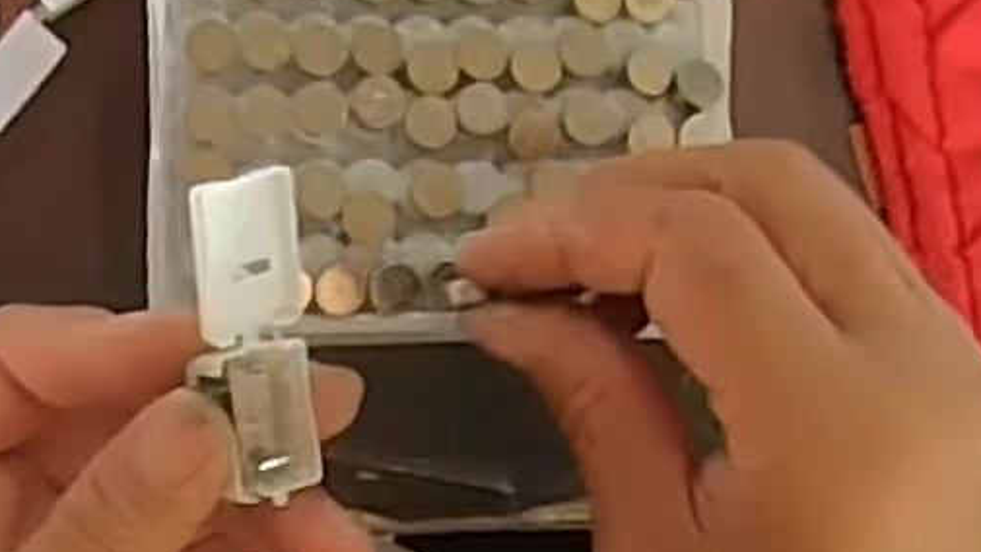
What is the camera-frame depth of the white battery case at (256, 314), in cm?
24.3
